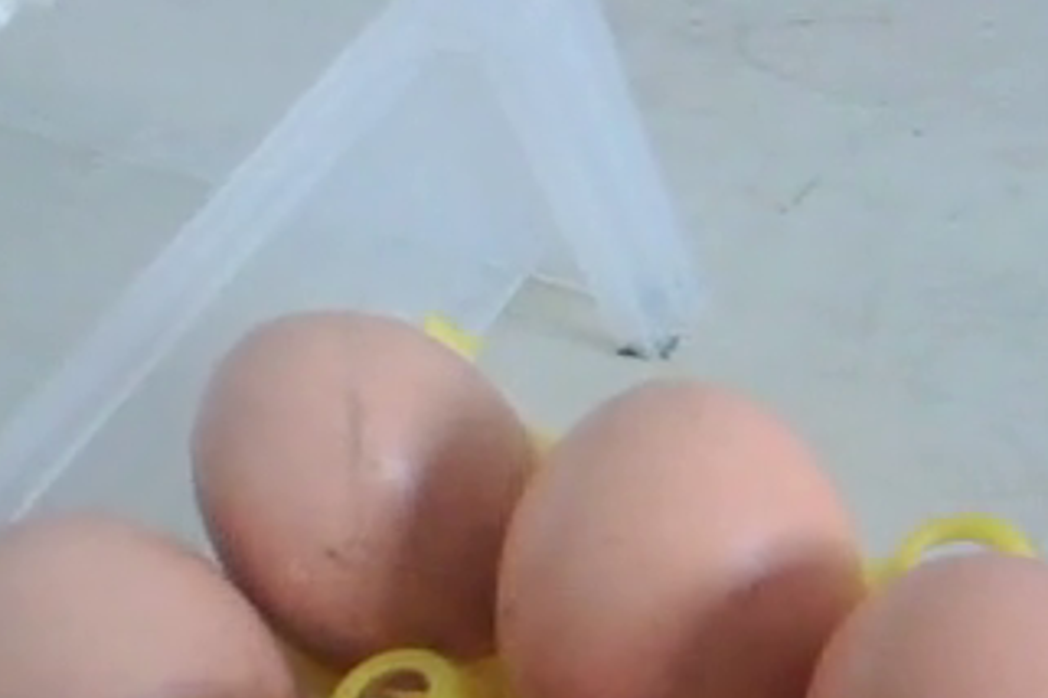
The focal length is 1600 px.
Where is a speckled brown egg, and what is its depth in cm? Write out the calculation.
Position in the image: (364, 461)
Opposite edges: (314, 658), (394, 321)
Apparent size = sqrt((394 - 314)**2 + (658 - 321)**2) = 346 px
Real size ~ 4.3 cm
Depth = focal length * real size / apparent size = 1600 * 4.3 / 346 = 19.9 cm
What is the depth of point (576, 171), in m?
0.25
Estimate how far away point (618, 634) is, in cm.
16.6
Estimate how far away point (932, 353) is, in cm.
26.3
